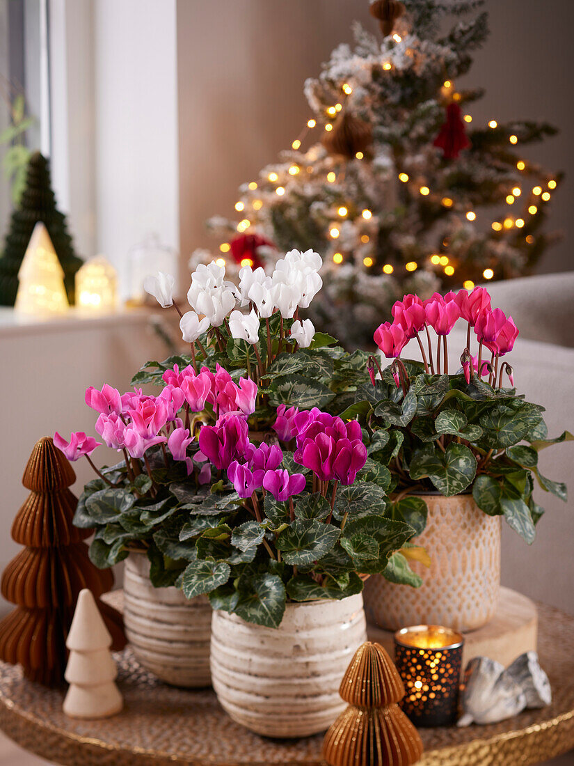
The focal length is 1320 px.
The physical width of the white ribbed ceramic pot @ <286, 666> comes out to 13.8 centimetres.
In the real world, the longest dimension of the tealight holder @ <429, 673> is about 8.9 centimetres.
Judging from the image, the wooden cone tree figure @ <90, 665> is about 11.5 centimetres long.
